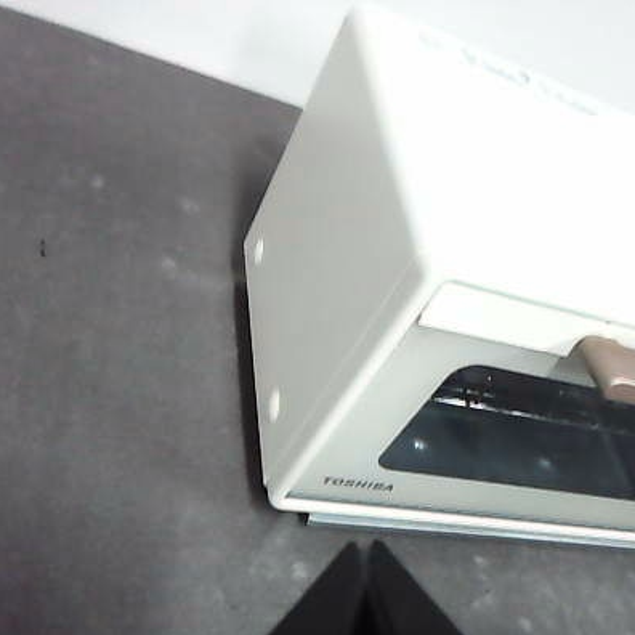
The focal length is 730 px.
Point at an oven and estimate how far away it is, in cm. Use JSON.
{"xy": [515, 257], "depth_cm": 27.9}
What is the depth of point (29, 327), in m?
0.417
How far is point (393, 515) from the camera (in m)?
0.407
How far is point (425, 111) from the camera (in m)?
0.330
